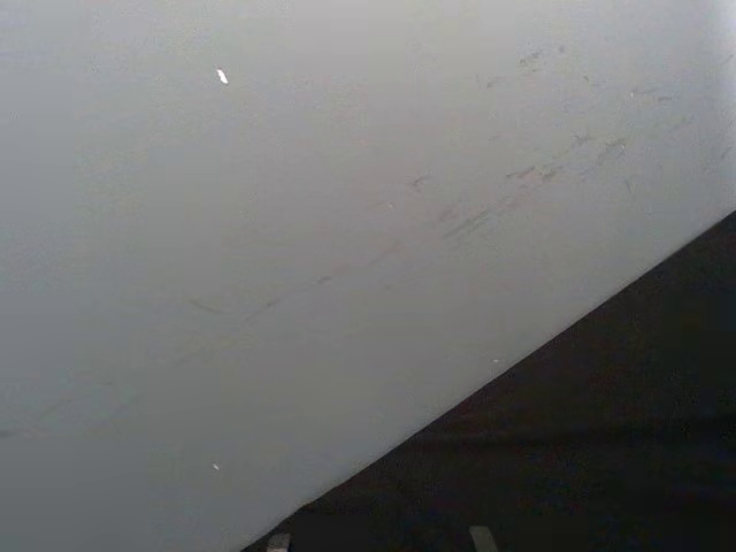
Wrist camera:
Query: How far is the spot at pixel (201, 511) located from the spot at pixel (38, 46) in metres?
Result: Approx. 0.376m
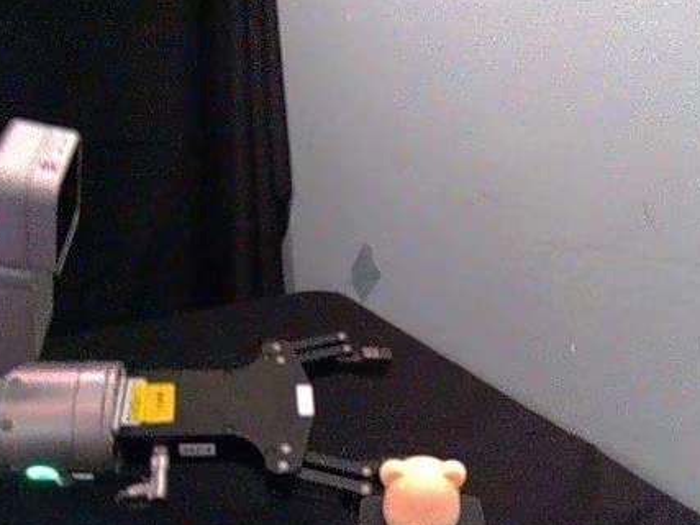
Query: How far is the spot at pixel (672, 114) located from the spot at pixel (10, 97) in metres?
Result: Approx. 0.738m
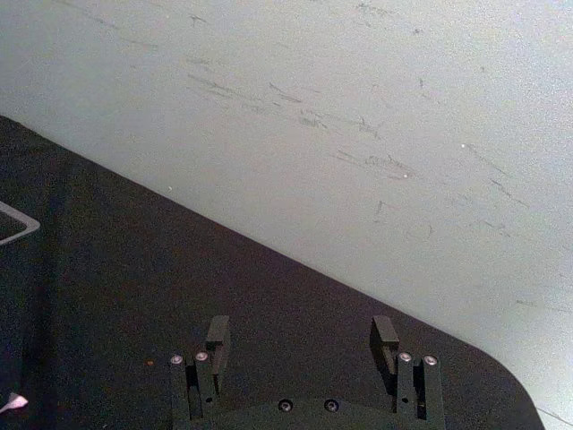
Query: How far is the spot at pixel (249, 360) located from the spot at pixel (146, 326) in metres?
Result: Approx. 0.088m
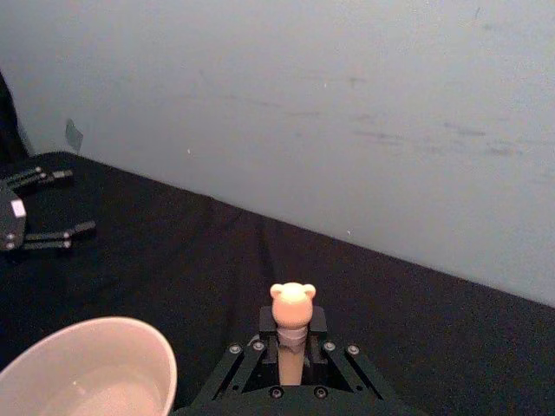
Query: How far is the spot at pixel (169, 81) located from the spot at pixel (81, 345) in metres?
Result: Approx. 0.388m
